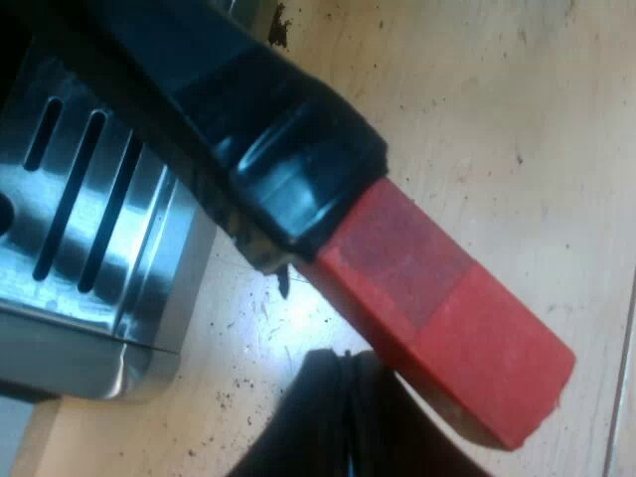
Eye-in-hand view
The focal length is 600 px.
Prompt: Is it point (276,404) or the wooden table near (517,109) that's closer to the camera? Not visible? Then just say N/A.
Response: Point (276,404).

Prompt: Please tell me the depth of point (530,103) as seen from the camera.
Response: 13.5 in.

